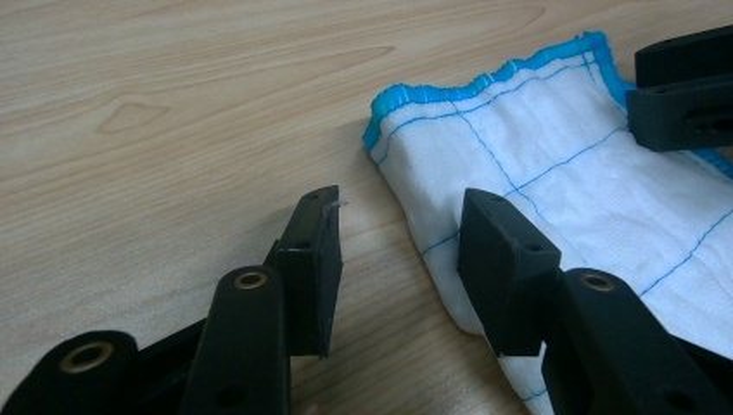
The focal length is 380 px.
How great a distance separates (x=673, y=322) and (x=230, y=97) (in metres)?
0.148

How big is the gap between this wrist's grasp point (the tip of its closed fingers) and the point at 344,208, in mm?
19

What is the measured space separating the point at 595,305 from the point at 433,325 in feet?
0.168

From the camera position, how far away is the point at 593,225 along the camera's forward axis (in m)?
0.108

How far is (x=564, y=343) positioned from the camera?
0.063 m

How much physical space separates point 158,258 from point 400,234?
69mm

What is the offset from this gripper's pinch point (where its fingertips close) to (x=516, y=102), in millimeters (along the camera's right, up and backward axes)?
(42, 44, -15)

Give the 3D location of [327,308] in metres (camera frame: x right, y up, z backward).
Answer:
(-0.008, -0.021, -0.078)

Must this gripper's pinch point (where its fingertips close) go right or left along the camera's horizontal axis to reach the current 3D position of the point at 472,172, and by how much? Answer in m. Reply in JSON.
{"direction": "right", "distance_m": 0.020}

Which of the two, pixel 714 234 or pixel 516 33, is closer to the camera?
pixel 714 234

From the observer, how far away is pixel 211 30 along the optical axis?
14.7 centimetres

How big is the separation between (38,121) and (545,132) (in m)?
0.162

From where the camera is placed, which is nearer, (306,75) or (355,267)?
(355,267)

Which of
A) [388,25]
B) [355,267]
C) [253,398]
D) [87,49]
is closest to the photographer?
[253,398]

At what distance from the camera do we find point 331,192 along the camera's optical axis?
0.305 ft

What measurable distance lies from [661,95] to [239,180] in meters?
0.146

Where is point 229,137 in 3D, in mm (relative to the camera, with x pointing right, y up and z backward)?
(-45, 23, -124)

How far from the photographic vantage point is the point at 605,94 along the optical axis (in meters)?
0.150

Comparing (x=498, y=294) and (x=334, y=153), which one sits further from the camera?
(x=334, y=153)

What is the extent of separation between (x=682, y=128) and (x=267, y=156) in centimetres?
14.6

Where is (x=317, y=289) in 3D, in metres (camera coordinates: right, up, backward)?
(-0.009, -0.015, -0.071)

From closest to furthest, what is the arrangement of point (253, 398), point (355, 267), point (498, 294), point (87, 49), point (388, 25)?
point (253, 398), point (498, 294), point (355, 267), point (87, 49), point (388, 25)

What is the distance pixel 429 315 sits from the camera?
10.6cm

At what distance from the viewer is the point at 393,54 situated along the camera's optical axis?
158 millimetres

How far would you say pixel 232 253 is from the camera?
10.5 centimetres

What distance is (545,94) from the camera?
135 millimetres

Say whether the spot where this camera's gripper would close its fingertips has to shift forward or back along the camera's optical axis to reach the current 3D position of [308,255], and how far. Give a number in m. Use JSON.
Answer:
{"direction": "back", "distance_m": 0.044}
